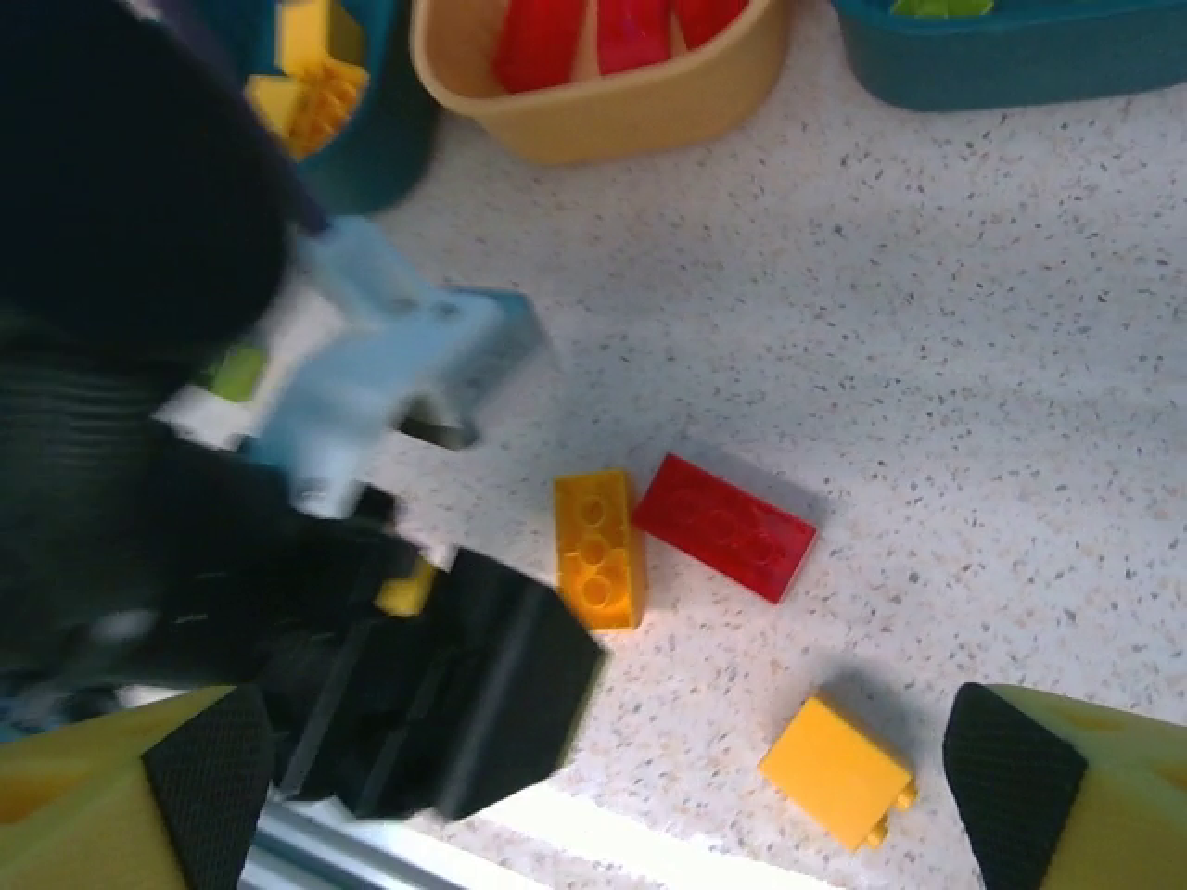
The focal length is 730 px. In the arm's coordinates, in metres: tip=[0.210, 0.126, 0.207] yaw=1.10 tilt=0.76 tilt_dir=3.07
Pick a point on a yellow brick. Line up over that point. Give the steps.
Yellow brick: pixel (826, 764)
Going straight down, the gripper lands at: (790, 655)
Gap right in the picture ≈ 0.012 m
Gap up in the picture ≈ -0.033 m
Picture right, in the arm's axes = (cos(yaw), sin(yaw)) = (cos(1.10), sin(1.10)) = (0.454, 0.891)
Picture up, in the arm's axes = (-sin(yaw), cos(yaw)) = (-0.891, 0.454)
Move = gap right × picture right + gap up × picture up = 0.012 × (0.454, 0.891) + (-0.033) × (-0.891, 0.454) = (0.035, -0.004) m
Goal = tip + move = (0.210, 0.126) + (0.035, -0.004) = (0.245, 0.122) m
Length of the move = √(0.035² + (-0.004)²) = 0.035 m
Lined up to begin with (within 0.02 m)? 0.035 ≥ 0.02, so no
